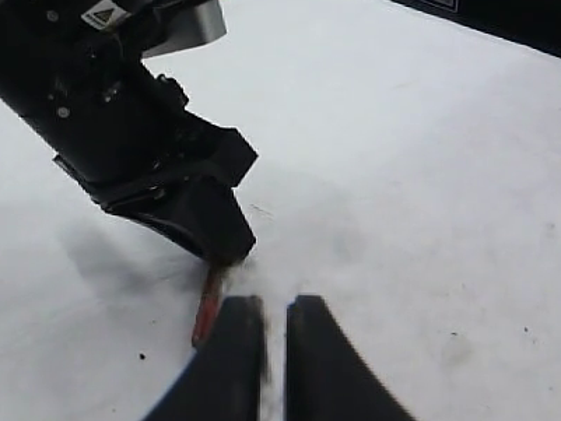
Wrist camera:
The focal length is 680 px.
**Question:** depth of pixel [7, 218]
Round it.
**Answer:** 45 centimeters.

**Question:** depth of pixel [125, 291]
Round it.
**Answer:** 39 centimeters.

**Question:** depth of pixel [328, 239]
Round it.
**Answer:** 42 centimeters.

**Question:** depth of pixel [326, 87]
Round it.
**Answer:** 59 centimeters.

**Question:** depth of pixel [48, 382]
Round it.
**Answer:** 34 centimeters.

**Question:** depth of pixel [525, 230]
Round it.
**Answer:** 42 centimeters.

